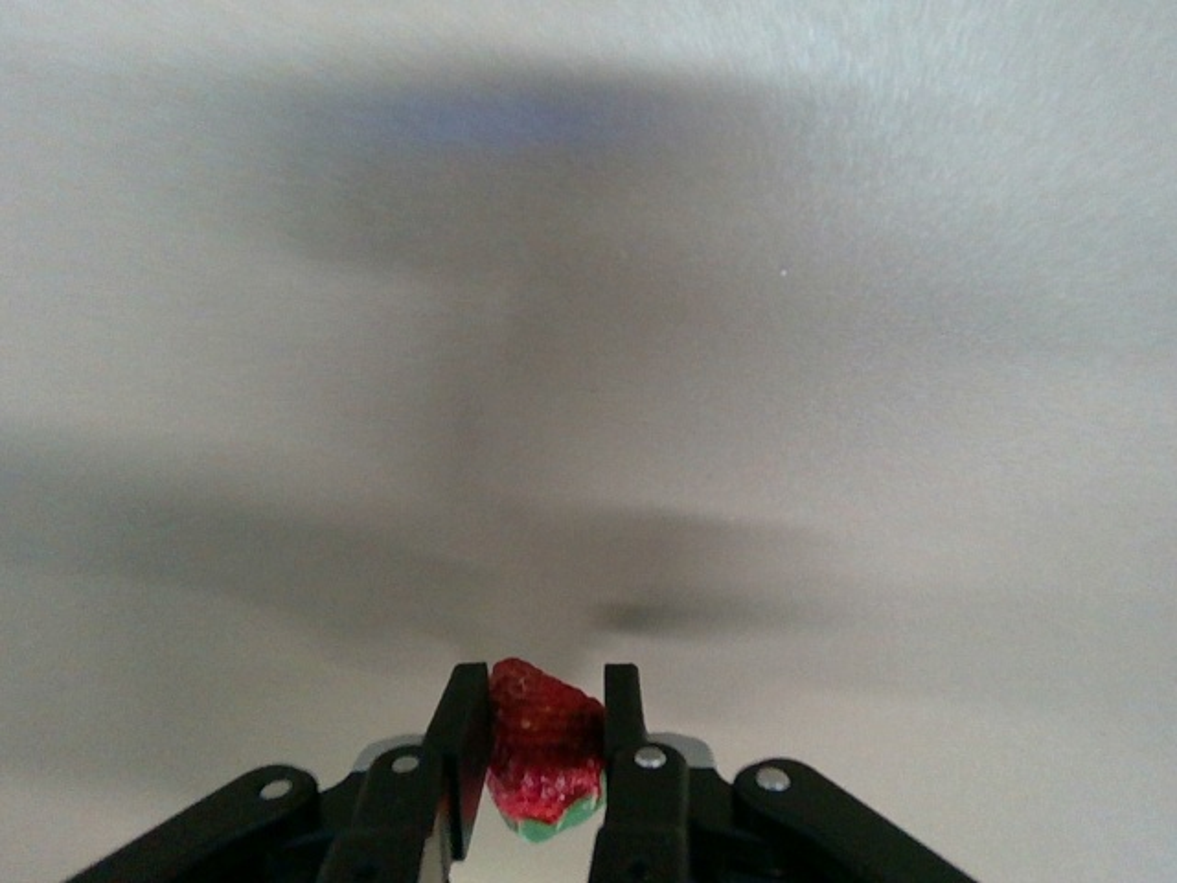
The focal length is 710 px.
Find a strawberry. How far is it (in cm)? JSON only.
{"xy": [545, 777], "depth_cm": 15.1}
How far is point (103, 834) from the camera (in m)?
0.251
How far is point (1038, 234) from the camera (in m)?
0.138
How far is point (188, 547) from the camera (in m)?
0.192
